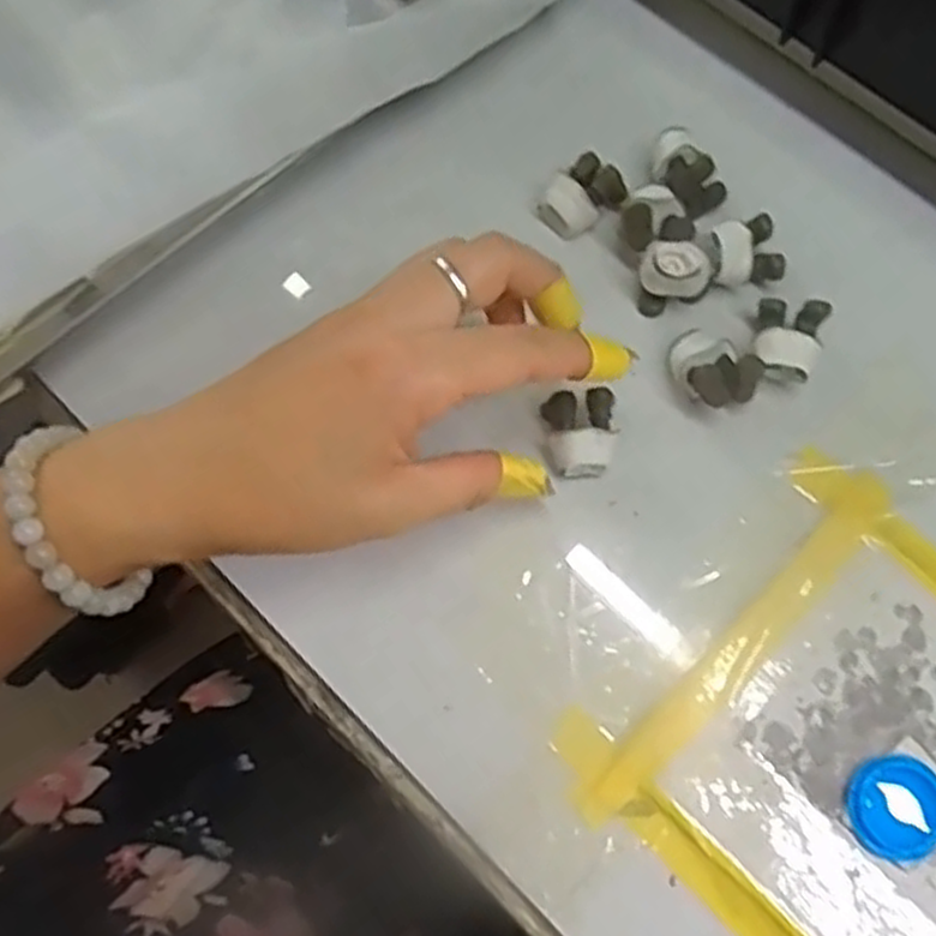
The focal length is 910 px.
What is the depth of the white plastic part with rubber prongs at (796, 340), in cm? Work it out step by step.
Edge pixels: (783, 300), (784, 383)
Physical span ≈ 2.9 cm
Span in pixels = √((784 - 783)² + (383 - 300)²) = 83 px
Distance from the camera = focal length · physical span / span in pixels = 910 · 2.9 / 83 = 31.8 cm
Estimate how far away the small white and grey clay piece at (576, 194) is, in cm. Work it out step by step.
Edge pixels: (544, 224), (617, 168)
Physical span ≈ 3.4 cm
Span in pixels = √((617 - 544)² + (224 - 168)²) = 92 px
Distance from the camera = focal length · physical span / span in pixels = 910 · 3.4 / 92 = 33.6 cm
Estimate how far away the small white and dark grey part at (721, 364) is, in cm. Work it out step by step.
Edge pixels: (668, 350), (756, 391)
Physical span ≈ 3.3 cm
Span in pixels = √((756 - 668)² + (391 - 350)²) = 97 px
Distance from the camera = focal length · physical span / span in pixels = 910 · 3.3 / 97 = 31.0 cm
